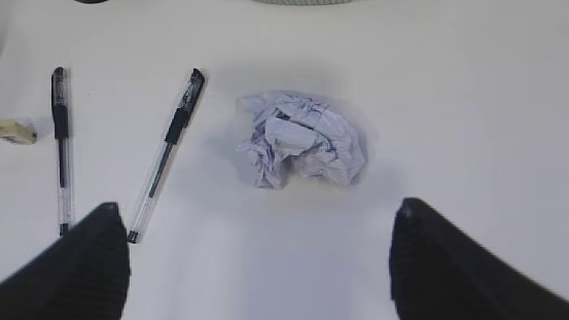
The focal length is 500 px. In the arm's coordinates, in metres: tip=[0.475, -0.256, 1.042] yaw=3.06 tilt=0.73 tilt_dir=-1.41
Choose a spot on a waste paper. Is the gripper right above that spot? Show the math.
Waste paper: pixel (301, 140)
Spot straight below the gripper: (322, 239)
Offset right in the picture ≈ -0.009 m
Offset up in the picture ≈ 0.066 m
Picture right, in the arm's axes = (cos(yaw), sin(yaw)) = (cos(3.06), sin(3.06)) = (-0.997, 0.082)
Picture up, in the arm's axes = (-sin(yaw), cos(yaw)) = (-0.082, -0.997)
Move = offset right × picture right + offset up × picture up = -0.009 × (-0.997, 0.082) + 0.066 × (-0.082, -0.997) = (0.004, -0.067) m
New position = tip + move = (0.475, -0.256) + (0.004, -0.067) = (0.479, -0.323) m
Length of the move = √(0.004² + (-0.067)²) = 0.067 m
Lined up (within 0.02 m)? 0.067 ≥ 0.02, so no
